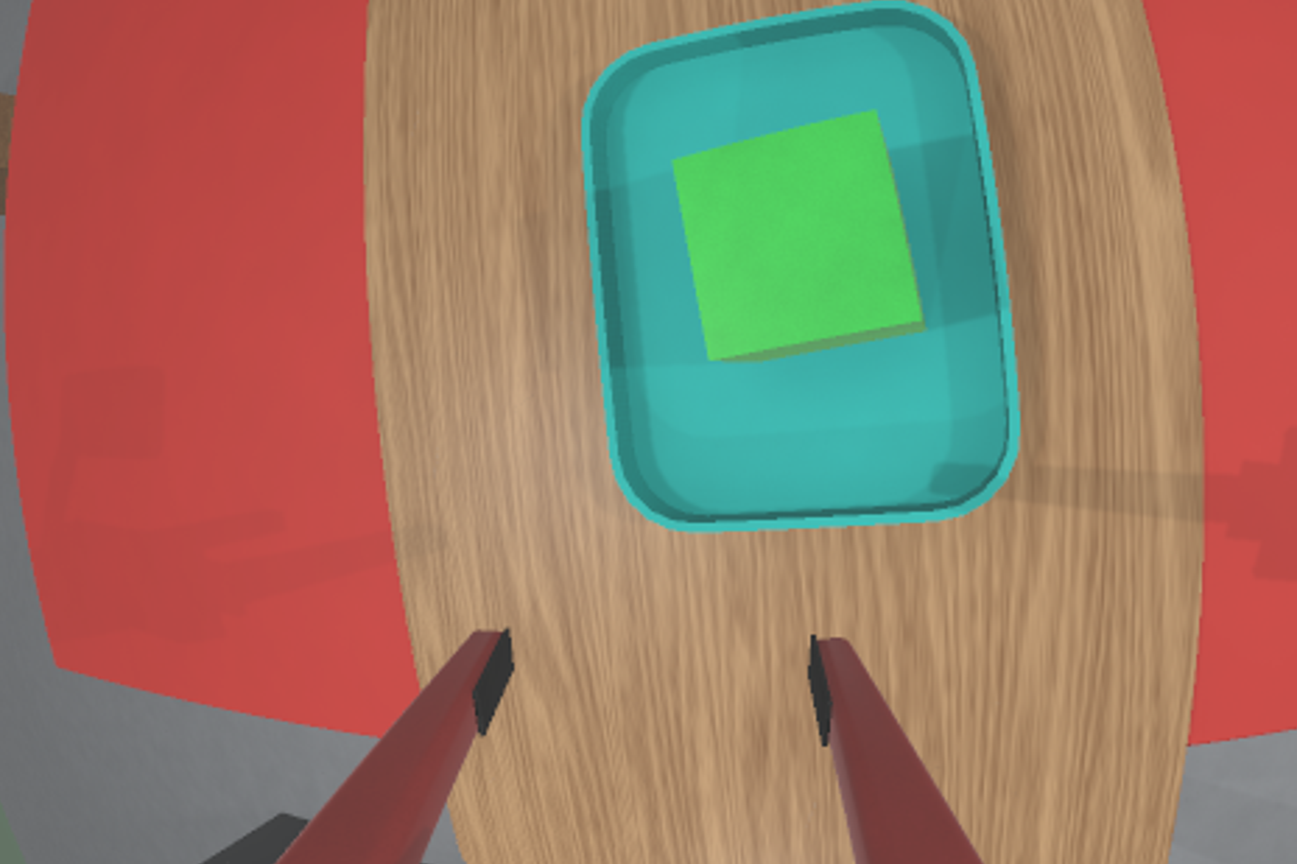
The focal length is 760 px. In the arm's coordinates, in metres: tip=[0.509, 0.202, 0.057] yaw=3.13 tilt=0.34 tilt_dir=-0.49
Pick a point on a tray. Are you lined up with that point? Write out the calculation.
Tray: at (828, 404)
Where the gripper would land: (793, 521)
Gap right in the picture ≈ 0.012 m
Gap up in the picture ≈ 0.043 m
Picture right, in the arm's axes = (cos(yaw), sin(yaw)) = (cos(3.13), sin(3.13)) = (-1.000, 0.012)
Picture up, in the arm's axes = (-sin(yaw), cos(yaw)) = (-0.012, -1.000)
Move = gap right × picture right + gap up × picture up = 0.012 × (-1.000, 0.012) + 0.043 × (-0.012, -1.000) = (-0.013, -0.043) m
Goal = tip + move = (0.509, 0.202) + (-0.013, -0.043) = (0.496, 0.159) m
Length of the move = √((-0.013)² + (-0.043)²) = 0.045 m
Lined up (within 0.02 m)? 0.045 ≥ 0.02, so no
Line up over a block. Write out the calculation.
Block: at (798, 241)
Where the gripper would land: (793, 521)
Gap right in the picture ≈ 0.011 m
Gap up in the picture ≈ 0.090 m
Picture right, in the arm's axes = (cos(yaw), sin(yaw)) = (cos(3.13), sin(3.13)) = (-1.000, 0.012)
Picture up, in the arm's axes = (-sin(yaw), cos(yaw)) = (-0.012, -1.000)
Move = gap right × picture right + gap up × picture up = 0.011 × (-1.000, 0.012) + 0.090 × (-0.012, -1.000) = (-0.012, -0.090) m
Goal = tip + move = (0.509, 0.202) + (-0.012, -0.090) = (0.497, 0.112) m
Length of the move = √((-0.012)² + (-0.090)²) = 0.091 m
Lined up to begin with (within 0.02 m)? 0.091 ≥ 0.02, so no
